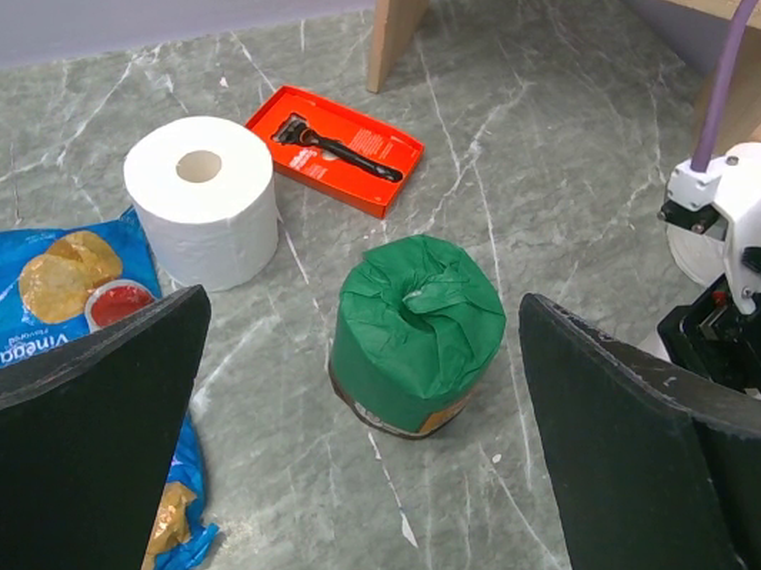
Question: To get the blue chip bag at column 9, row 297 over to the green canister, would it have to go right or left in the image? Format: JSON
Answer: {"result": "right"}

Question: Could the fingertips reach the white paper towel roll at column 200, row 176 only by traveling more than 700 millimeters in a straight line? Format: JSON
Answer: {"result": false}

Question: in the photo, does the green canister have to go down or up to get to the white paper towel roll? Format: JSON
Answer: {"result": "up"}

